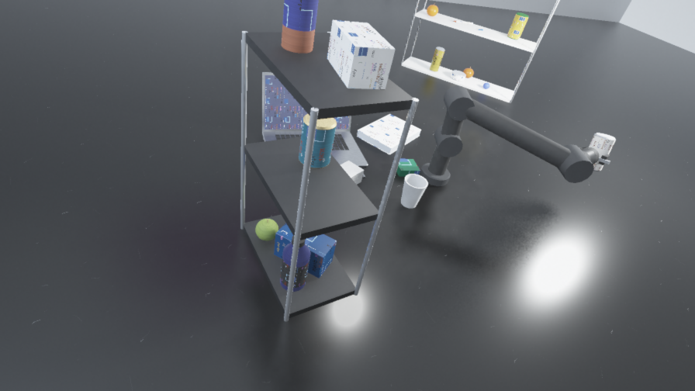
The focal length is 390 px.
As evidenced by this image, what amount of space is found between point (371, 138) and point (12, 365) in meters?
1.23

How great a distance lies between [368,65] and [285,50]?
191 millimetres

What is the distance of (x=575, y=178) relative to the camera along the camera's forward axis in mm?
1171

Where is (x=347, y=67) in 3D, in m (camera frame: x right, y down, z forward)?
(0.001, -0.209, 0.638)

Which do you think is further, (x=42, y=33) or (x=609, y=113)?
(x=609, y=113)

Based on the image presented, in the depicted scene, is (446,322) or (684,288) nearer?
(446,322)

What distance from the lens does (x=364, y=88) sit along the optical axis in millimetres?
656

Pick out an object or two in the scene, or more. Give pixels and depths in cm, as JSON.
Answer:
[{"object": "bottle", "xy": [300, 265], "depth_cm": 88.7}, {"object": "box", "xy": [407, 167], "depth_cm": 143.5}, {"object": "book", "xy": [387, 133], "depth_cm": 160.3}]

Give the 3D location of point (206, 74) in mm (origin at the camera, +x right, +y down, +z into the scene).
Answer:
(-647, -558, 1800)

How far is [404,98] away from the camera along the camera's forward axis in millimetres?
656

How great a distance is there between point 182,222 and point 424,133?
1.08m

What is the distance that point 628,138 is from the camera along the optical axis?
2092 millimetres

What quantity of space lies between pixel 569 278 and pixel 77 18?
2.53 m

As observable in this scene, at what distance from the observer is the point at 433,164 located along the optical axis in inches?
55.23

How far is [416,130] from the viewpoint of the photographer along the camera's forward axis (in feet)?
5.48

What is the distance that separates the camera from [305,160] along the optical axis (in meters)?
0.62

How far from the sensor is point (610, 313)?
1.09 metres

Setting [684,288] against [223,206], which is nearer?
[223,206]
